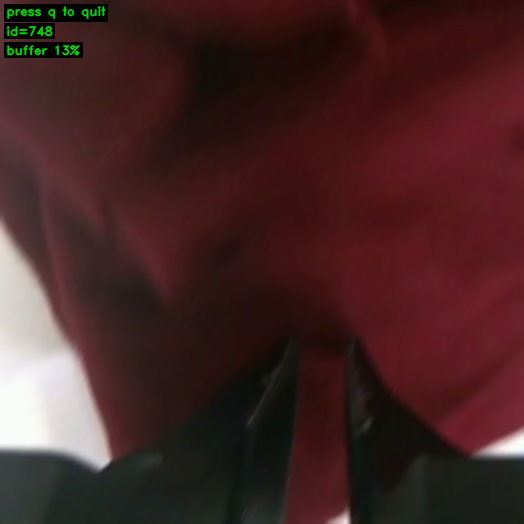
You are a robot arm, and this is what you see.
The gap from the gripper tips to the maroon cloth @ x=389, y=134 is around 55 mm.
